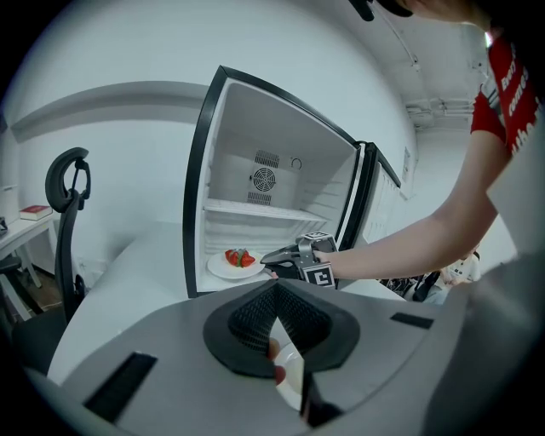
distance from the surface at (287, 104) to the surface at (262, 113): 6.6 centimeters
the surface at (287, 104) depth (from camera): 20.3 centimeters
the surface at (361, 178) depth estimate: 32.4 centimeters
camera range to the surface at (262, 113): 24.3 centimeters
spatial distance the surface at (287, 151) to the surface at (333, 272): 42.1 centimeters
